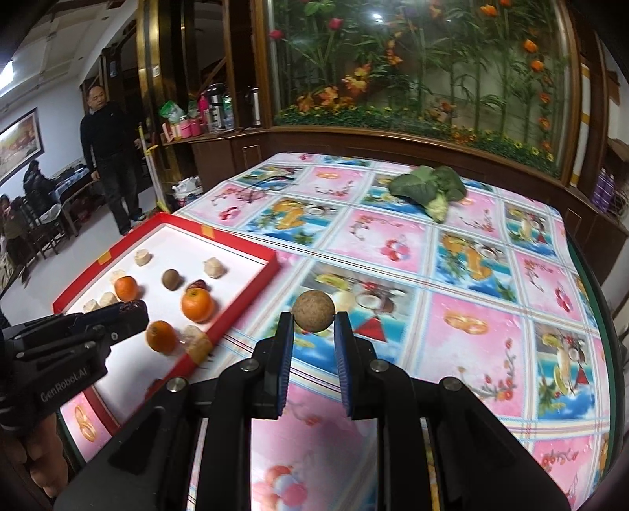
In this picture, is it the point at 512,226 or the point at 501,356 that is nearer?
the point at 501,356

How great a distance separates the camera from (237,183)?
0.49 m

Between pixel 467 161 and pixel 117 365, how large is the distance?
52.11 inches

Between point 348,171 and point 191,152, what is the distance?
1.84m

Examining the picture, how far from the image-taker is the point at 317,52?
96.1 centimetres

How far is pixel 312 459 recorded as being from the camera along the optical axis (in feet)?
0.42

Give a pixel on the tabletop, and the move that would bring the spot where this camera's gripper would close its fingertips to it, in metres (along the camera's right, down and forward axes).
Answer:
[472, 338], offset (0.157, 0.041, 0.061)

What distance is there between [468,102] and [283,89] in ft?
3.41

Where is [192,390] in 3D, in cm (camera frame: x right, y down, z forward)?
(-4.1, 4.5, 6.7)

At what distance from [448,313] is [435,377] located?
7.6cm

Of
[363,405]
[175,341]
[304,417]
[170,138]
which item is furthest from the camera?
[170,138]

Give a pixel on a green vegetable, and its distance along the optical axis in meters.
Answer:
[429, 189], 0.347 meters

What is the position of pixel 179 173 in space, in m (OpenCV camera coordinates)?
(-1.152, -0.744, 1.794)

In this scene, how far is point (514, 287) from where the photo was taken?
232 millimetres

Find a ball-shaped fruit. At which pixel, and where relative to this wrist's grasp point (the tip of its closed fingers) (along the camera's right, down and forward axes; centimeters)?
(314, 311), offset (0.0, -1.2, -1.5)

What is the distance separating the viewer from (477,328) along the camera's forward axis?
0.20m

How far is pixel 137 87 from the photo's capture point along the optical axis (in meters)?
2.19

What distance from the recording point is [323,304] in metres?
0.12

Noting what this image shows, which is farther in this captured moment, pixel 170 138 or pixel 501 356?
pixel 170 138

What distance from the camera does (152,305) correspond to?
0.766 feet
